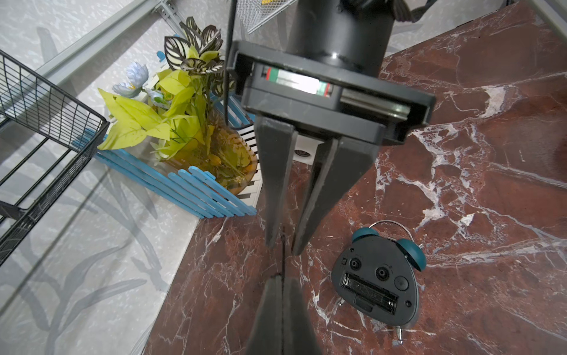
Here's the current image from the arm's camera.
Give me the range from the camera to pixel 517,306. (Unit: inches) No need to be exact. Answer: Around 7 inches.
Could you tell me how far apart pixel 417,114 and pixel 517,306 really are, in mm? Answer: Close to 230 millimeters.
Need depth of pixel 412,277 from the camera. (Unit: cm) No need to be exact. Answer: It's 20 centimeters away.
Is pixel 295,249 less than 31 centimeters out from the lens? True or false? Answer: true
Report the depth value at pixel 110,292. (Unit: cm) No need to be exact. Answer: Roughly 41 centimeters from the viewpoint.
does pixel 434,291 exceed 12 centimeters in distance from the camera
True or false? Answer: true
